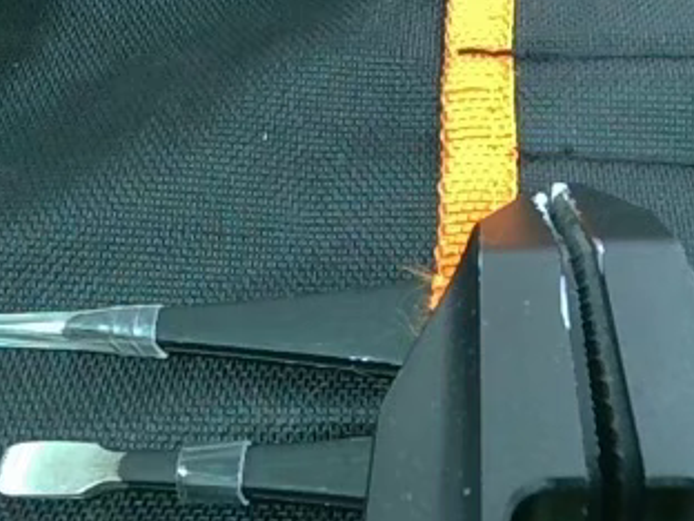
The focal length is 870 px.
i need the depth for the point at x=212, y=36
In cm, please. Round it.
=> 14 cm
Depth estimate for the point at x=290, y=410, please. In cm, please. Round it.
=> 11 cm
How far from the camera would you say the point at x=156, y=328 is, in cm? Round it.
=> 11 cm
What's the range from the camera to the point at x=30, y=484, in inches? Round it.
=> 4 in
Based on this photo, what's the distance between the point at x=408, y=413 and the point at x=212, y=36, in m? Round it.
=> 0.09 m
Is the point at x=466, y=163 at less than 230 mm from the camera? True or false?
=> true
